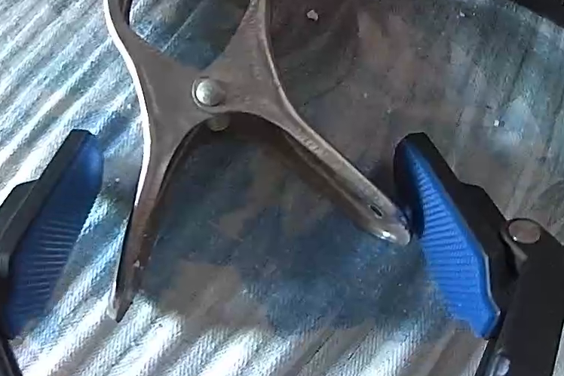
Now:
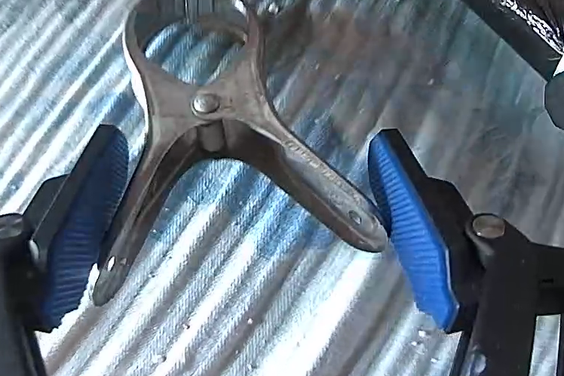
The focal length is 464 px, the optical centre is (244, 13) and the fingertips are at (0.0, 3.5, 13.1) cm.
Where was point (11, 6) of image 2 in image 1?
out of view
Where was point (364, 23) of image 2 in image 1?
[422, 43]
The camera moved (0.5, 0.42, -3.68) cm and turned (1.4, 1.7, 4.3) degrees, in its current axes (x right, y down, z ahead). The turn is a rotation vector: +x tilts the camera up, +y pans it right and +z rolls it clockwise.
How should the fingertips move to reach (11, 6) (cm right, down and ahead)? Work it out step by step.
Same point in image 1: out of view, so can't triangulate
Depth: about 18.1 cm
Right of the camera: about -10.0 cm
Down from the camera: about -0.3 cm
From the fingertips = (right, down, depth) - fingertips = (-10.0, -0.3, 18.1) - (0.0, 3.5, 13.1) = (-10.0, -3.8, 5.0) cm
Between the fingers? no
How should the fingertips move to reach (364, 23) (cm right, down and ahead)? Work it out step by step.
Same point in image 1: (422, 43)
Lens distortion: too large to triangulate
Depth: about 17.4 cm
Right of the camera = (x - centre x) * depth / focal length = (364 - 244) * 17.4 / 464 = 4.5 cm
Down from the camera = (y - centre y) * depth / focal length = (23 - 13) * 17.4 / 464 = 0.4 cm
From the fingertips = (right, down, depth) - fingertips = (4.5, 0.4, 17.4) - (0.0, 3.5, 13.1) = (4.5, -3.1, 4.3) cm
Between the fingers? no
